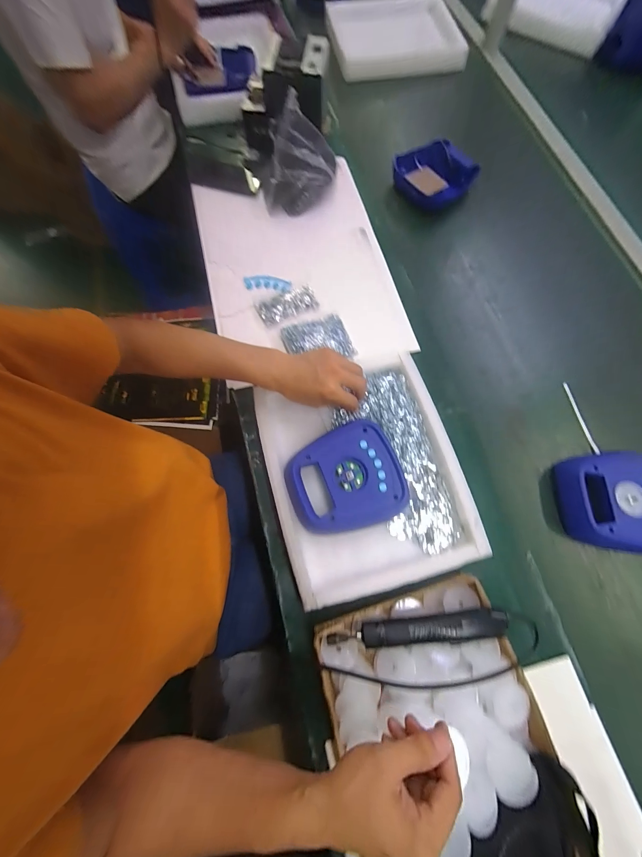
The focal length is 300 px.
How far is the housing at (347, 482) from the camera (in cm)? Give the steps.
Opposite edges: (292, 506), (397, 457)
Real size ≈ 18.0 cm
Size in pixels = √((397 − 292)² + (506 − 457)²) = 116 px
Distance from the camera = focal length × real size / size in pixels = 300 × 18.0 / 116 = 46.6 cm
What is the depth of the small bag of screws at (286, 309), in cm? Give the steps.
Opposite edges: (259, 317), (314, 294)
Real size ≈ 12.0 cm
Size in pixels = √((314 − 259)² + (317 − 294)²) = 60 px
Distance from the camera = focal length × real size / size in pixels = 300 × 12.0 / 60 = 60.0 cm
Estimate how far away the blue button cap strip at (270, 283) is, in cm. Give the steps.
Opposite edges: (243, 282), (292, 285)
Real size ≈ 10.3 cm
Size in pixels = √((292 − 243)² + (285 − 282)²) = 49 px
Distance from the camera = focal length × real size / size in pixels = 300 × 10.3 / 49 = 63.1 cm
